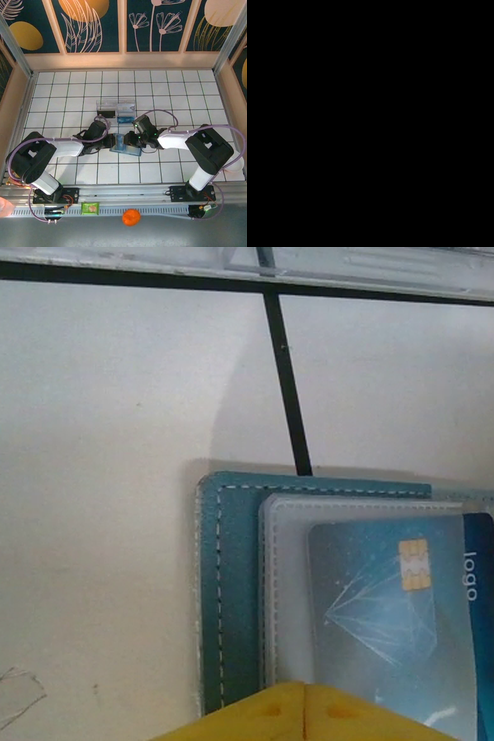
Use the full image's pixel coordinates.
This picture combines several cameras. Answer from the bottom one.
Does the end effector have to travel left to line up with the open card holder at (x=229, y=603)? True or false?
true
